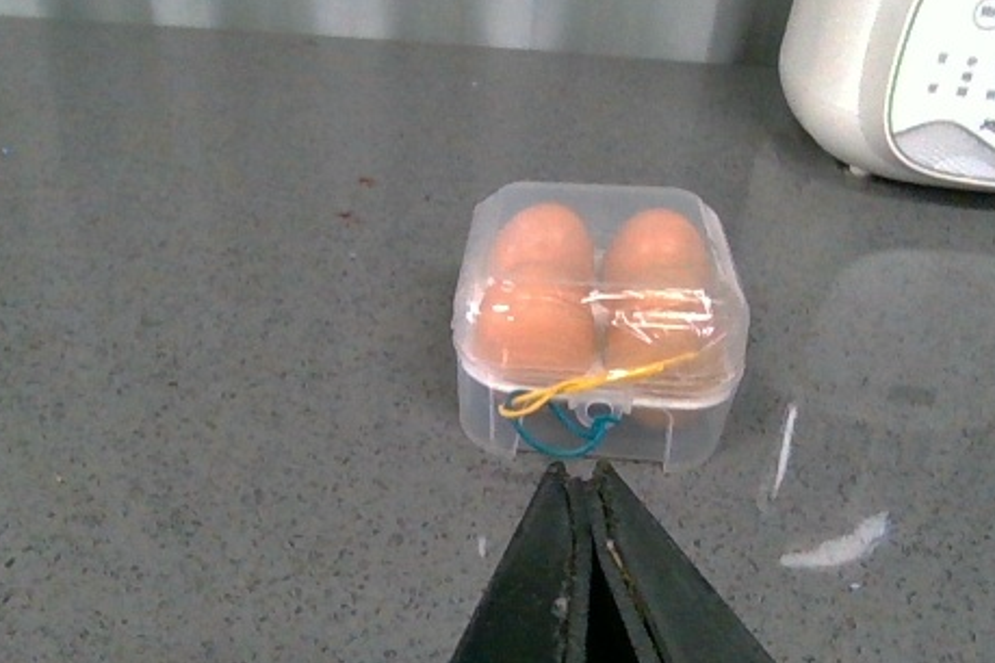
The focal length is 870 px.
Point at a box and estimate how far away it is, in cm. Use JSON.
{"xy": [603, 315], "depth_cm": 29.5}
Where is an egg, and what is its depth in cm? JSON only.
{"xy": [545, 235], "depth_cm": 32.5}
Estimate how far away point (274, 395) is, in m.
0.331
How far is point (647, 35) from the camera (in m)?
0.729
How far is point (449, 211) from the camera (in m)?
0.475
